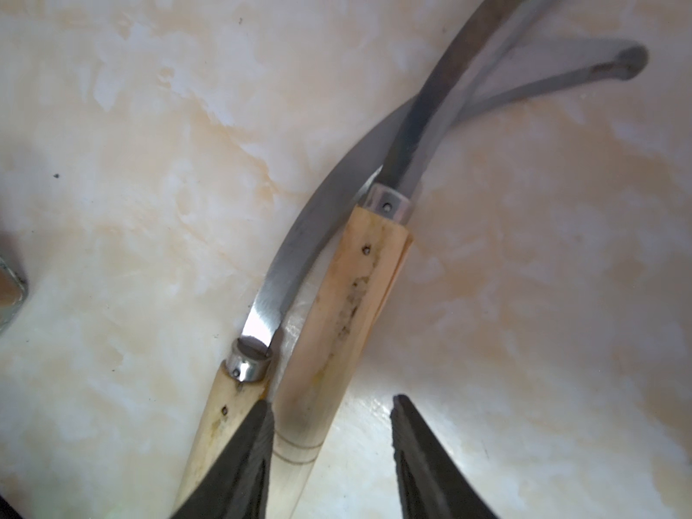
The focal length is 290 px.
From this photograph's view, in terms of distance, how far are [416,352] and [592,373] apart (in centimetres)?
5.8

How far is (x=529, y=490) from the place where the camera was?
0.362 feet

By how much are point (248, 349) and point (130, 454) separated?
88mm

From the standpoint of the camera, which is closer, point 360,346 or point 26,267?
point 360,346

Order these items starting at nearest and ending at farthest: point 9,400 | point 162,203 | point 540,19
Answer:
point 540,19
point 162,203
point 9,400

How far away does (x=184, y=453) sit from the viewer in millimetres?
130

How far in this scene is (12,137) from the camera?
0.433 ft

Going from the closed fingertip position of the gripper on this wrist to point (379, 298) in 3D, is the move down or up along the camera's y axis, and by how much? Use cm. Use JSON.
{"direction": "up", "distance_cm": 3.6}

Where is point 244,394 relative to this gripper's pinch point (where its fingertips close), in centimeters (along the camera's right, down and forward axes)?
(-3.3, -0.3, 0.9)

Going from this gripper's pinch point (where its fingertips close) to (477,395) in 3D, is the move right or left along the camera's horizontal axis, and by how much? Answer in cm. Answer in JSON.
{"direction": "right", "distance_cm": 5.2}

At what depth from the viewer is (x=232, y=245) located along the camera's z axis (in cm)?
12.0

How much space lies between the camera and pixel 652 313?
0.329 feet

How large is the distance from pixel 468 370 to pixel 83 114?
19.3cm

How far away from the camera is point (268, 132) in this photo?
0.114 meters

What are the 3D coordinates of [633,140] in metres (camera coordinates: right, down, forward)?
(0.092, -0.036, 0.097)

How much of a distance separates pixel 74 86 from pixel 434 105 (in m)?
0.158

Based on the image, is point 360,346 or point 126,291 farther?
point 126,291

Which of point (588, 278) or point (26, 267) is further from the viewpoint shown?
point (26, 267)

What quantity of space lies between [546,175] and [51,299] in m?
0.219

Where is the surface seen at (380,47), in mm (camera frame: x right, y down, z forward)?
(12, -72, 105)

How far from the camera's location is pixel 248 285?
0.120m

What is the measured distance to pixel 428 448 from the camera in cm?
7.5

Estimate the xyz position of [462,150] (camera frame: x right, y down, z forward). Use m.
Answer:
(0.041, -0.036, 0.104)

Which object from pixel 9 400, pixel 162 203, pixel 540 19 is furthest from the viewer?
pixel 9 400

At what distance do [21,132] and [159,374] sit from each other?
5.00 inches

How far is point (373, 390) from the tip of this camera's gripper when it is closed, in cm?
2.4

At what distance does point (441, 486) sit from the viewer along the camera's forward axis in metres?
0.064
